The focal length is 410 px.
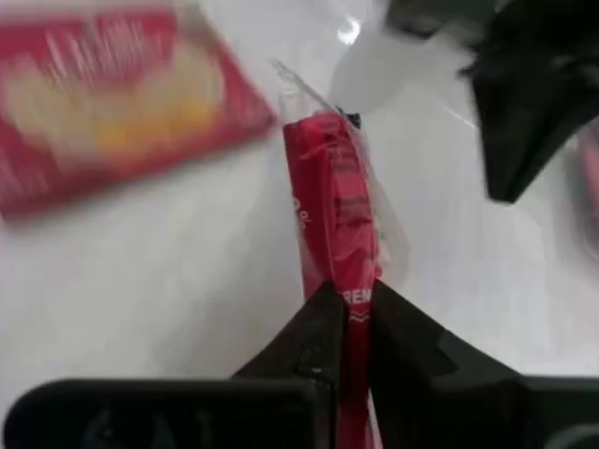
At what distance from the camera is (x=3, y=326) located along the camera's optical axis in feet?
0.497

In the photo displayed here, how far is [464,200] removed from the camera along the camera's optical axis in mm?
319

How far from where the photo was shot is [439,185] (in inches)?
12.41

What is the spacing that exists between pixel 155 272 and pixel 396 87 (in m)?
0.269

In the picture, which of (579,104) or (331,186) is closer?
(331,186)

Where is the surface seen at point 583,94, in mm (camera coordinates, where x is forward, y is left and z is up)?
(197, -141, 65)

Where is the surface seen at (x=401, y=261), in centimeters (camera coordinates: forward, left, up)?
(25.8, -6.5, -2.4)

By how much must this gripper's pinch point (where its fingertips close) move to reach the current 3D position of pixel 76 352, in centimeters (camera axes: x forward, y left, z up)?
(4.9, 9.9, -3.1)

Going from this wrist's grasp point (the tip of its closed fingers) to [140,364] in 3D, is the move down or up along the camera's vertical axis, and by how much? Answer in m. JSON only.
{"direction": "down", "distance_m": 0.039}

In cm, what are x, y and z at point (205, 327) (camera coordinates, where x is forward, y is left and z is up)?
(18.4, 4.3, -4.7)

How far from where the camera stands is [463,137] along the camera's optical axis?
0.364 m

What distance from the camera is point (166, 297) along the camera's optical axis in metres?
0.183

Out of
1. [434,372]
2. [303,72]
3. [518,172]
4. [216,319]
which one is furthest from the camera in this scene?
[303,72]

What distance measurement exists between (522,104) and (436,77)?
0.210 metres

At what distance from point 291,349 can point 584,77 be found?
21.1cm

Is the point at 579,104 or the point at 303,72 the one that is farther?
the point at 303,72

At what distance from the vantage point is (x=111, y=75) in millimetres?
212

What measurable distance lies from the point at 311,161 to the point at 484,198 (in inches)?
10.69

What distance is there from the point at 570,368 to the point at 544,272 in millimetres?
76

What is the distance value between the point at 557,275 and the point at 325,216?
0.306 metres

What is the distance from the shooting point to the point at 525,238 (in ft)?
1.082

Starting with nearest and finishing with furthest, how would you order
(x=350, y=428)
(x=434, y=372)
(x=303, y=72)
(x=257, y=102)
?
(x=434, y=372) → (x=350, y=428) → (x=257, y=102) → (x=303, y=72)

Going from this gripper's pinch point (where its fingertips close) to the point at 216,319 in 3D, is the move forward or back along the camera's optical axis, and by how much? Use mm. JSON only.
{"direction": "forward", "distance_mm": 79}

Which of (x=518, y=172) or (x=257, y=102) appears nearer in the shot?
(x=518, y=172)

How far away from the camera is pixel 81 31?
0.216 metres

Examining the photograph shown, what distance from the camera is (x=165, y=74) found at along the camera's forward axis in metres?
0.227

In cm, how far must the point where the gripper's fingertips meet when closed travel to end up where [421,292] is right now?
15.9
